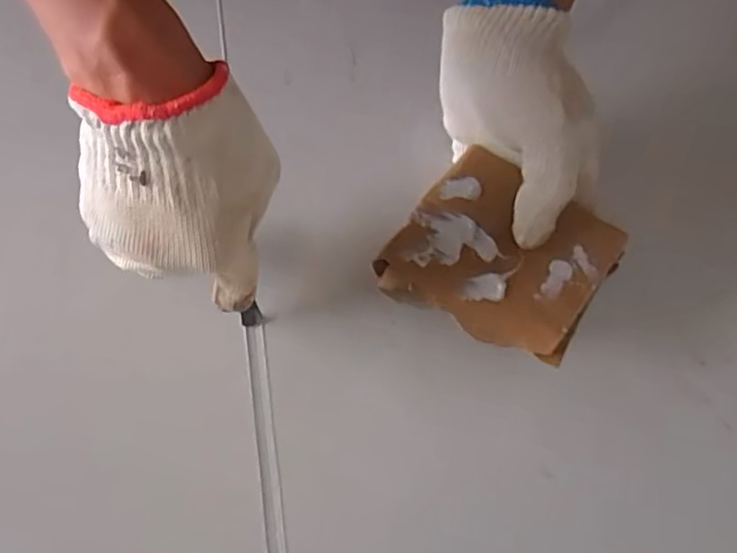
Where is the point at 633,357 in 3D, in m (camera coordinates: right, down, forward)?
(0.182, 0.056, 0.434)

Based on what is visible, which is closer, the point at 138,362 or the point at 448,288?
the point at 448,288

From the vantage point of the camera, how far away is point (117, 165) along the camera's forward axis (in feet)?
0.888

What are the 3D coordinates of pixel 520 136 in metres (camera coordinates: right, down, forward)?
(0.079, -0.074, 0.326)

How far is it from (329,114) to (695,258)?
270 mm

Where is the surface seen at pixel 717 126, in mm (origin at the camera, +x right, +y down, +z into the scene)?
(247, -107, 450)

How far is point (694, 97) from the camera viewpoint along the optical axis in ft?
1.514

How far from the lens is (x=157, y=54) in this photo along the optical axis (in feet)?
0.824

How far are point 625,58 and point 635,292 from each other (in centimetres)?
18.0

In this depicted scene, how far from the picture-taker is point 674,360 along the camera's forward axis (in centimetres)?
41.4

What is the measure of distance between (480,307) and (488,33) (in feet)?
0.501

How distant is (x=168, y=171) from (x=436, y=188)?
17.2 centimetres

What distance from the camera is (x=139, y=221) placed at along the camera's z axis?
0.919 feet

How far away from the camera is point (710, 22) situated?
476mm

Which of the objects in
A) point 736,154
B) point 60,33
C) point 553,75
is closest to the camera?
point 60,33

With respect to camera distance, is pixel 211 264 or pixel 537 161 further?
pixel 537 161

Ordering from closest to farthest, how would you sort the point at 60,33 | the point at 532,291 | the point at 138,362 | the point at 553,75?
1. the point at 60,33
2. the point at 553,75
3. the point at 532,291
4. the point at 138,362

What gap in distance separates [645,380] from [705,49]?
0.253m

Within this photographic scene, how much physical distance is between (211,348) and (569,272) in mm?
287

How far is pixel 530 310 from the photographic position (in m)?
0.358

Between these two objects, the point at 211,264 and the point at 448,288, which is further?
the point at 448,288

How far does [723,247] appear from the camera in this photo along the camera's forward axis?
423mm

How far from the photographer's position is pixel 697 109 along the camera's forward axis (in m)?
0.457
